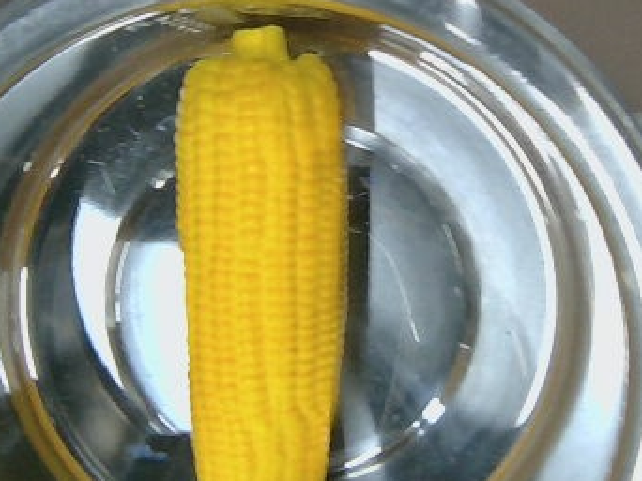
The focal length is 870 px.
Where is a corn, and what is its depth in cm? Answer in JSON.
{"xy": [261, 205], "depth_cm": 26.1}
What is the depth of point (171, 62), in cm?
28.5
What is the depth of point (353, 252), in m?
0.32
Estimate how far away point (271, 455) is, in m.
0.27
